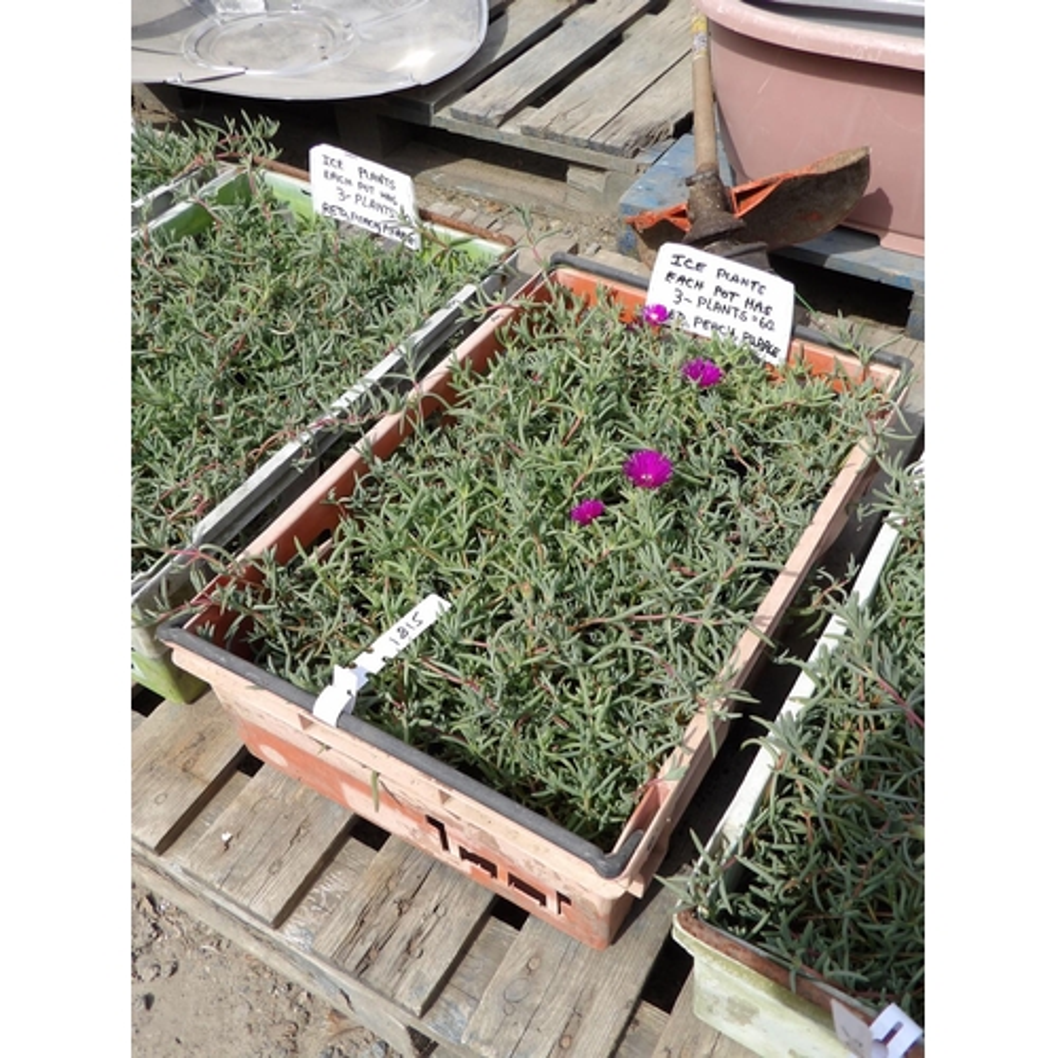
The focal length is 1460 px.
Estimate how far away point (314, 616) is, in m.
1.150
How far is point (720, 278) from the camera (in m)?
1.313
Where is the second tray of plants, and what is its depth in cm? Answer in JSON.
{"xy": [549, 585], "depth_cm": 111.2}
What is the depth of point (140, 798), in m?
1.207
